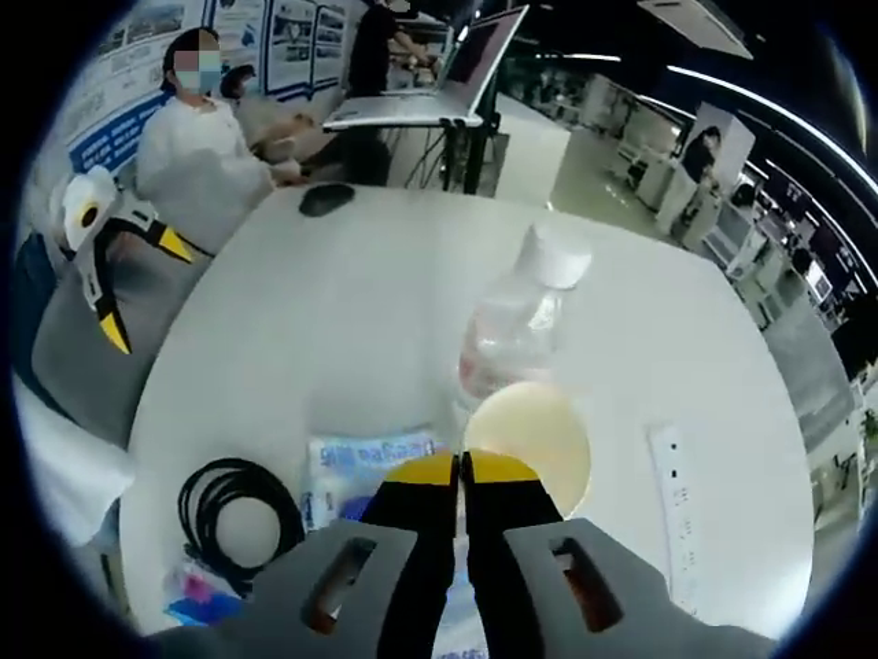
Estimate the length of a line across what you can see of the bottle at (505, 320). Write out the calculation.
Actual size ≈ 4.8 cm
Edge pixels: (476, 310), (556, 338)
Size in pixels = sqrt((556 - 476)^2 + (338 - 310)^2) = 85 px
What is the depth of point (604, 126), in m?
3.810
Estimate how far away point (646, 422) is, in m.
0.260
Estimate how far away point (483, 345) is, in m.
0.160
